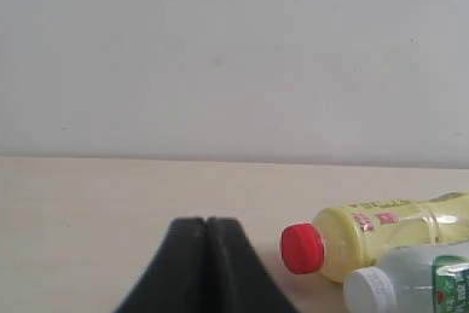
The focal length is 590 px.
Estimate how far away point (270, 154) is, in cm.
74.9
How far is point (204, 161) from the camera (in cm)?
72.8
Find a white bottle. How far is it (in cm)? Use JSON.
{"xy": [422, 288], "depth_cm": 43.6}
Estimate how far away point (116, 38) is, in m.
0.667
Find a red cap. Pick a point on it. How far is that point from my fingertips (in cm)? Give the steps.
Where the fingertips would meet: pixel (212, 262), depth: about 12.0 cm
Red cap: pixel (301, 245), depth: about 49.1 cm
Ahead = object depth - fingertip depth = 49.1 - 12.0 = 37.1 cm
Right of the fingertips: about 7.8 cm
Down from the fingertips: about 8.5 cm
Straight-line distance = sqrt(ahead^2 + right^2 + down^2) = sqrt(37.1^2 + 7.8^2 + 8.5^2) = 38.9 cm
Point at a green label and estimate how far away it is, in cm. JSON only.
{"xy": [465, 284], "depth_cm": 44.7}
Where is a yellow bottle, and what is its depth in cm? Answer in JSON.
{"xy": [345, 239], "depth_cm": 48.9}
